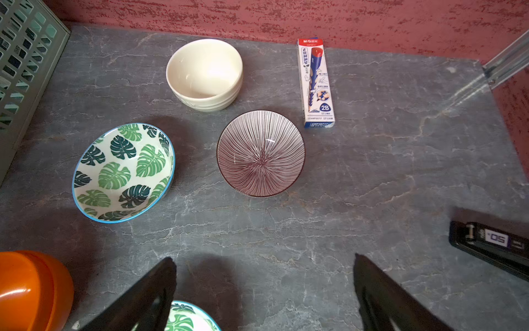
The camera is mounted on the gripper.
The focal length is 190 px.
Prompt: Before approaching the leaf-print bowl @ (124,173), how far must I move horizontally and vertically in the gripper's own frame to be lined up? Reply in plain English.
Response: To line the gripper up with the leaf-print bowl @ (124,173) in its own frame, it should move 20.4 centimetres left and 4.7 centimetres down.

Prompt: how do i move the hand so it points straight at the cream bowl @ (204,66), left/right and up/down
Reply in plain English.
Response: Before approaching the cream bowl @ (204,66), the arm must first move 10.0 centimetres left and 8.4 centimetres up.

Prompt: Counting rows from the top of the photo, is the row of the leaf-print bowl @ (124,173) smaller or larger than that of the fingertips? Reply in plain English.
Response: The row number is smaller for the leaf-print bowl @ (124,173).

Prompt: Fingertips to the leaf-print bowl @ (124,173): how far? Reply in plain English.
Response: The leaf-print bowl @ (124,173) lies roughly 27.1 centimetres from the fingertips.

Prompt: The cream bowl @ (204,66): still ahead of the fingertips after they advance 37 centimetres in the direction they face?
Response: No.

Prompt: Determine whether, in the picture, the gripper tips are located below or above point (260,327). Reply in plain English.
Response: In the picture, the gripper tips are above point (260,327).

